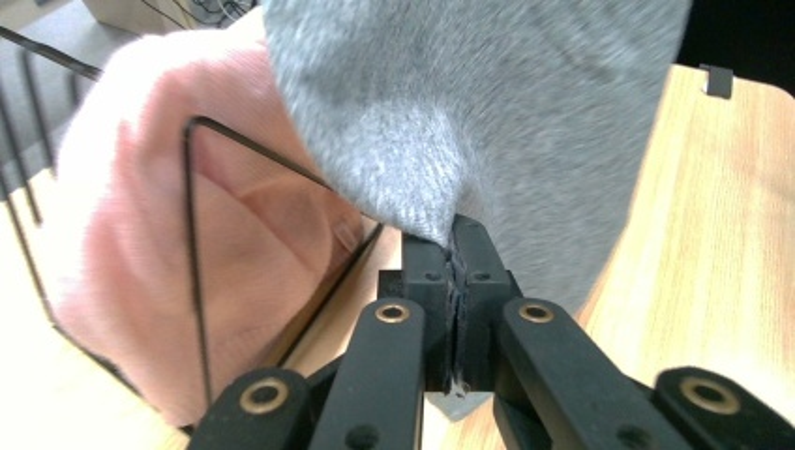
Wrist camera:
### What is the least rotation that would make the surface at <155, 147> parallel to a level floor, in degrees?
Approximately 83°

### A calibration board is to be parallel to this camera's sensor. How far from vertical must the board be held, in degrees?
Approximately 56°

